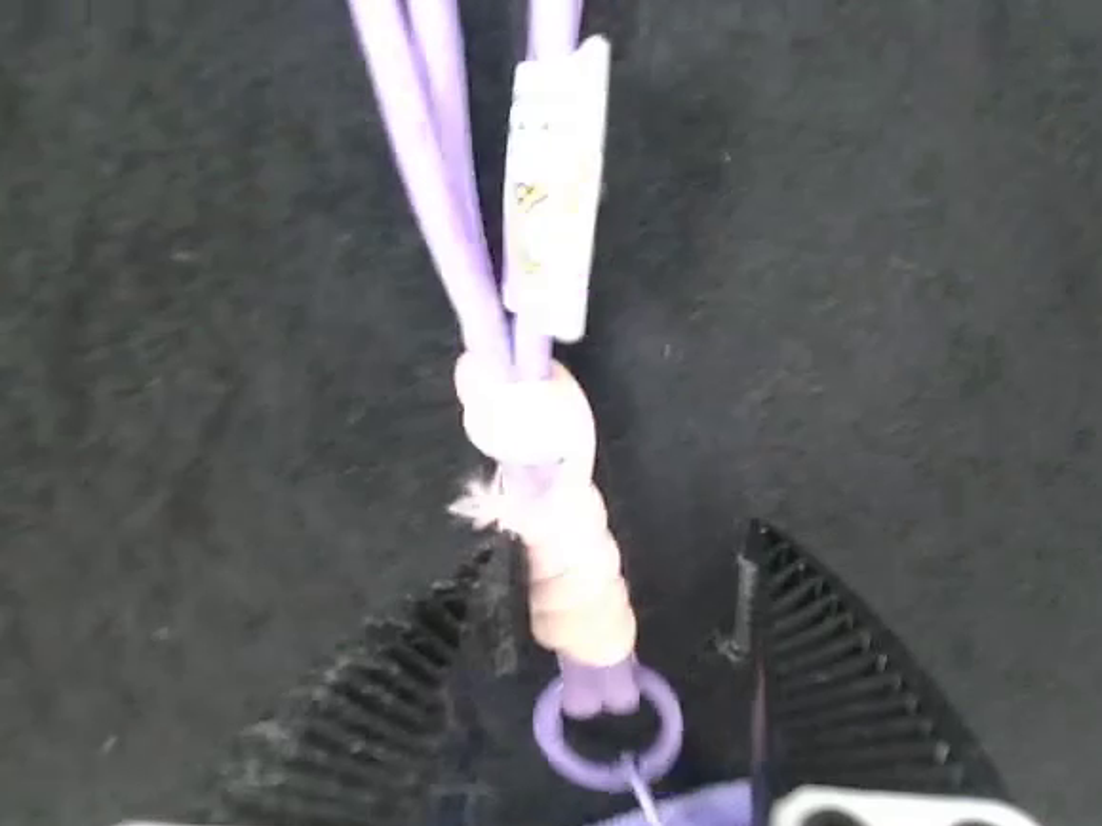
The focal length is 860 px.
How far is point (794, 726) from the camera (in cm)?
9.4
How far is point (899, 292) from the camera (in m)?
0.130
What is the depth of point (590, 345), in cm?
13.0
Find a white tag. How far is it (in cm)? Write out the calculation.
Pixel: (560, 96)
Opposite edges: (539, 327), (563, 58)
Apparent span = √((563 − 539)² + (327 − 58)²) = 270 px
True span ≈ 3.1 cm
Distance = focal length × true span / apparent span = 860 × 3.1 / 270 = 9.9 cm
